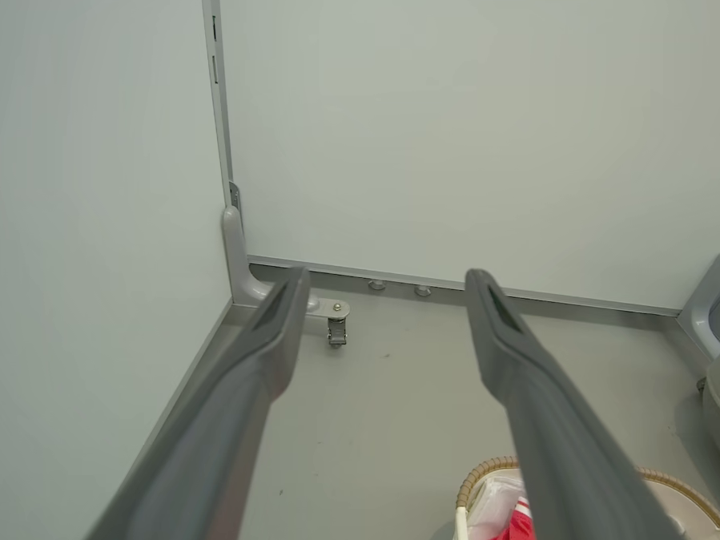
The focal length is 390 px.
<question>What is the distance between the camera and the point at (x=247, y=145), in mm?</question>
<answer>611 mm.</answer>
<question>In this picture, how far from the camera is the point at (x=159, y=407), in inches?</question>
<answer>17.6 in.</answer>
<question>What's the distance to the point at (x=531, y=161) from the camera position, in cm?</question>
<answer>59.9 cm.</answer>
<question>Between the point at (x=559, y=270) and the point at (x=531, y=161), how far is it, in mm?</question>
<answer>228 mm.</answer>
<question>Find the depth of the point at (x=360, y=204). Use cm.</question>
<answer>65.8 cm.</answer>
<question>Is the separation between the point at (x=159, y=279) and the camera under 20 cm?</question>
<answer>No.</answer>
